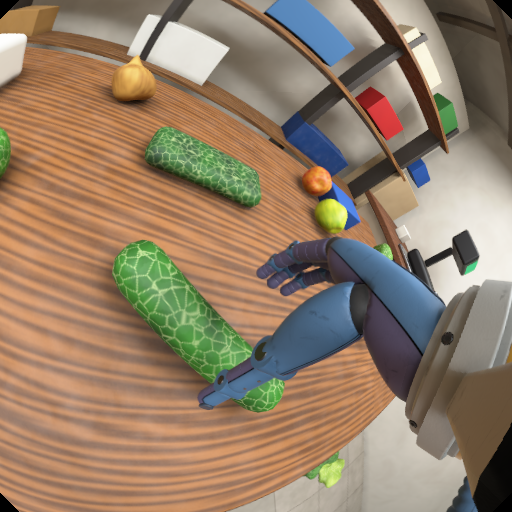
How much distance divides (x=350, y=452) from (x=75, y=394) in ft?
8.360

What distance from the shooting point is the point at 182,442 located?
0.579 feet

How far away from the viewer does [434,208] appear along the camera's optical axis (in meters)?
1.722

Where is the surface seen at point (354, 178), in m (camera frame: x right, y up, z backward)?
(1.008, 0.793, -1.889)

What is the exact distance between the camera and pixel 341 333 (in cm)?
7.7

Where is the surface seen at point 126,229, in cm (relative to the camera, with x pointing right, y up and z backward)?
(-18.4, 3.8, -25.8)

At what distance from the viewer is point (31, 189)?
16.4 cm

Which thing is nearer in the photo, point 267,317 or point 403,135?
point 267,317

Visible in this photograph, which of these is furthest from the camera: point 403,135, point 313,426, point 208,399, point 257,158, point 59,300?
point 403,135

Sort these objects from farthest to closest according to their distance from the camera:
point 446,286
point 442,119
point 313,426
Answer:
point 446,286, point 442,119, point 313,426

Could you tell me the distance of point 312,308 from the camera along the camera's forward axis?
8.7 cm

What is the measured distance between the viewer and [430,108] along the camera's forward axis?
2.936 feet

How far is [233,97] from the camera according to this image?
110.2 cm

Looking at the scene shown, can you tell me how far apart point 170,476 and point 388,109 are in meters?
1.807

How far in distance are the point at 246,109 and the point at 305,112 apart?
1.338 ft

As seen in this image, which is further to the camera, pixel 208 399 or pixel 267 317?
pixel 267 317

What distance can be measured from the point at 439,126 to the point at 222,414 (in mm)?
2059

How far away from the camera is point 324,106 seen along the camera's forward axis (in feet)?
3.451

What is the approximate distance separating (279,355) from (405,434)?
2664 mm

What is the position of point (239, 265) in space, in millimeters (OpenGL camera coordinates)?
(-29, -17, -370)

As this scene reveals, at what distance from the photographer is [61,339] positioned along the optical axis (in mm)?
147

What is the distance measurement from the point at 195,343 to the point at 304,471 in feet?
1.171

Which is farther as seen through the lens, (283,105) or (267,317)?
(283,105)
